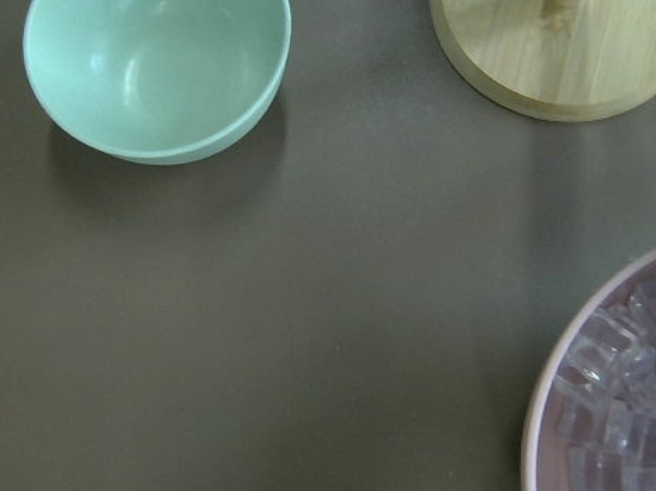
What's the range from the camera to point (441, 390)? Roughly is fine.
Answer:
34 cm.
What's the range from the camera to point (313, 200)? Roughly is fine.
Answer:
36 cm.
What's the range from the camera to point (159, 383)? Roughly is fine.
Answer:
34 cm.
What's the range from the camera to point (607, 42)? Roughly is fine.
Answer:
36 cm.
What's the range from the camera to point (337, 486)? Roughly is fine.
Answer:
33 cm.
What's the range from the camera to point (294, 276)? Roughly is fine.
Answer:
35 cm.
